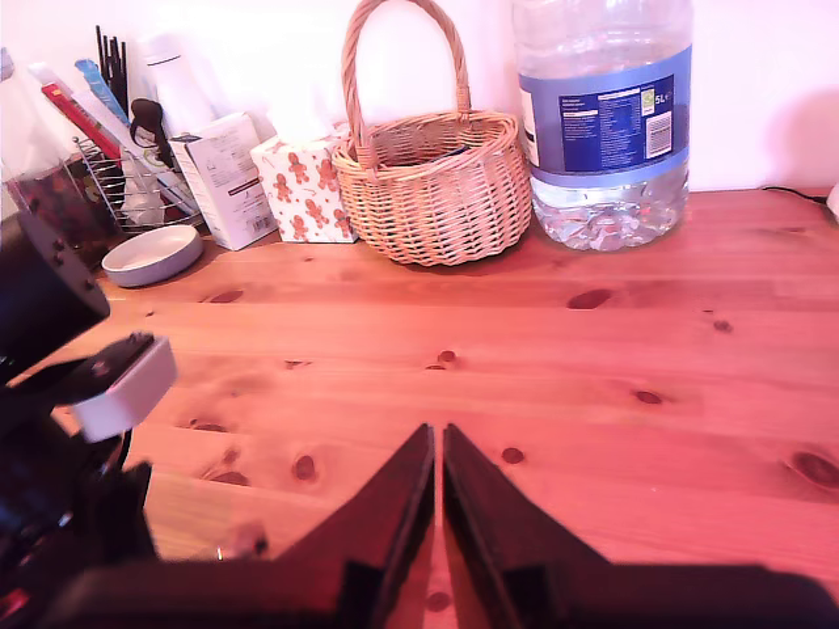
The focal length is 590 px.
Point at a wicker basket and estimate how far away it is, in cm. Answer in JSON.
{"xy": [435, 184], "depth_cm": 56.7}
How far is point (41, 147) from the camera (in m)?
0.853
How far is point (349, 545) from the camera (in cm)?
8.1
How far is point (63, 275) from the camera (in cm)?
26.5
